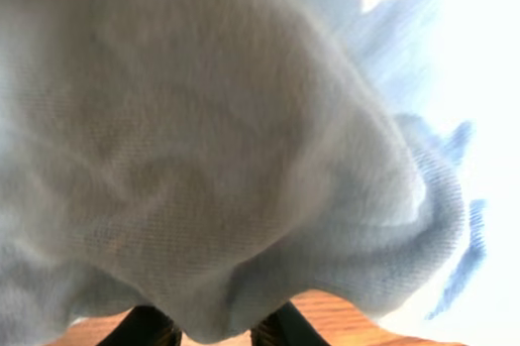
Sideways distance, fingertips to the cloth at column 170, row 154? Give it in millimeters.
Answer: Left 11 mm
